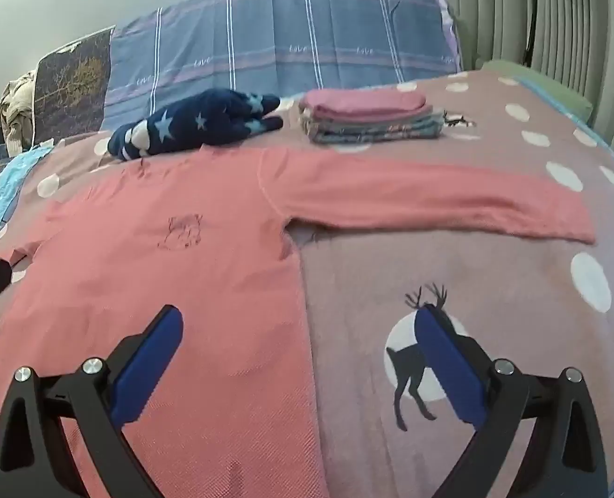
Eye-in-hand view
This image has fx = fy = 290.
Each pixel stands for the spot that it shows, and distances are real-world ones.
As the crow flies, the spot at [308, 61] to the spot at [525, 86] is 73.8 cm.
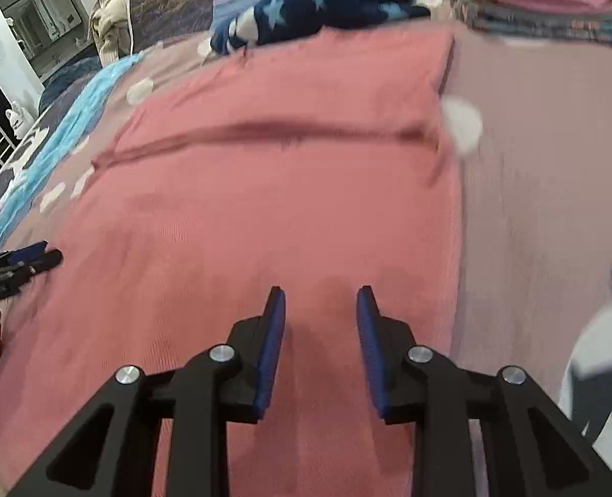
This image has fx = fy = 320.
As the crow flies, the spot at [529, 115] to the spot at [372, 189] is 11.9 cm.
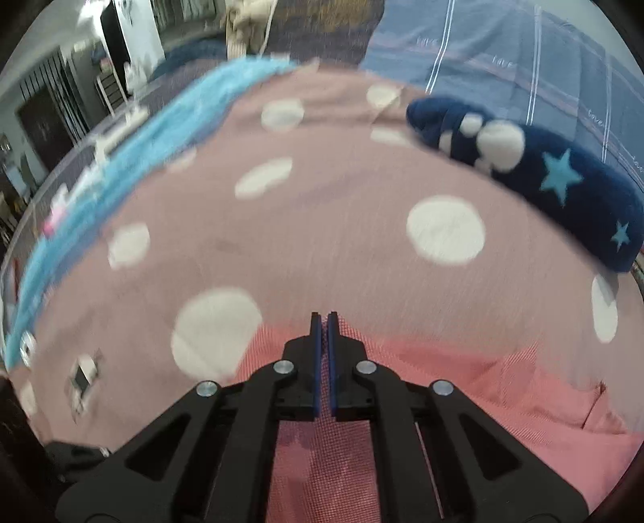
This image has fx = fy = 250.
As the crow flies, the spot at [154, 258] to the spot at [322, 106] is 35.1 cm.
